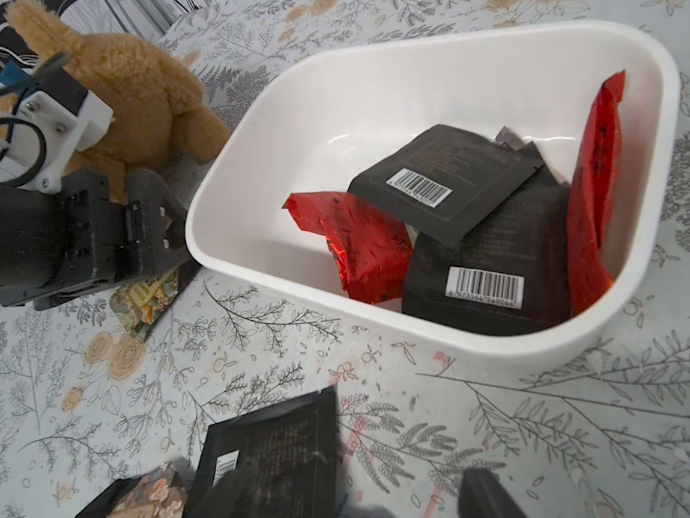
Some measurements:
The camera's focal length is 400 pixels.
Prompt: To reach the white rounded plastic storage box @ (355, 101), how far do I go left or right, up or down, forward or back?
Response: Left by 0.1 inches, then up by 2.1 inches, then forward by 9.9 inches.

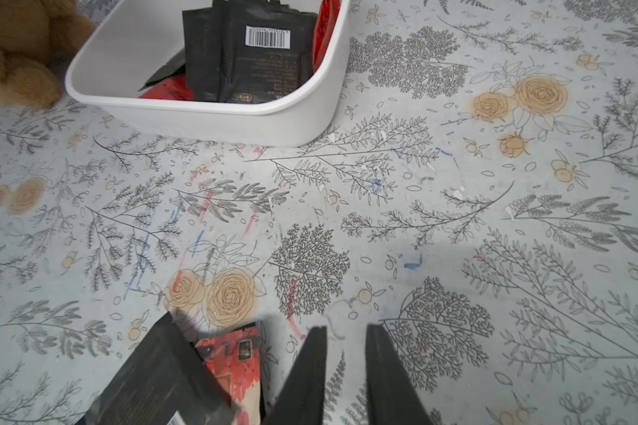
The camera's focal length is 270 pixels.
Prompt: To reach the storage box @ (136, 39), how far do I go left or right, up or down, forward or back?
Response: Left by 8.9 inches, then up by 3.5 inches, then forward by 10.2 inches.

